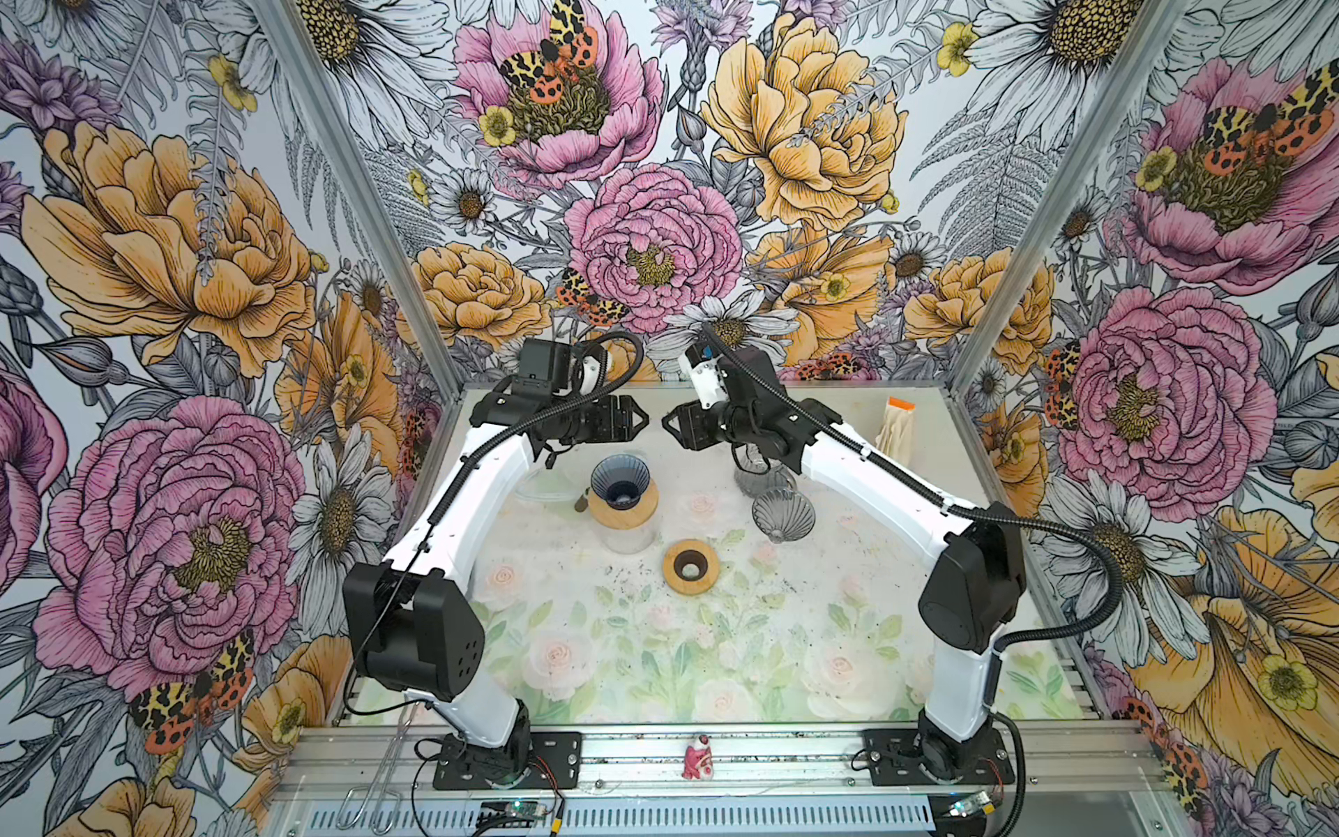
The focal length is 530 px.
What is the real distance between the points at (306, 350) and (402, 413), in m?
0.282
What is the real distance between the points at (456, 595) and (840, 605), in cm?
66.8
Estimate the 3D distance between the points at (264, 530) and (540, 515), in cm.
42.5
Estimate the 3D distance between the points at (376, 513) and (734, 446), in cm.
68.7
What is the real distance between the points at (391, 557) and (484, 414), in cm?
18.2
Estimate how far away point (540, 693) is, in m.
0.813
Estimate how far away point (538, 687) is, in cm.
82.0
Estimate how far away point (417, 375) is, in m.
1.130
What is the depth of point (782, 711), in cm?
80.2
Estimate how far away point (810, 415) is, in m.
0.569
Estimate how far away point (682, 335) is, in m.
1.174
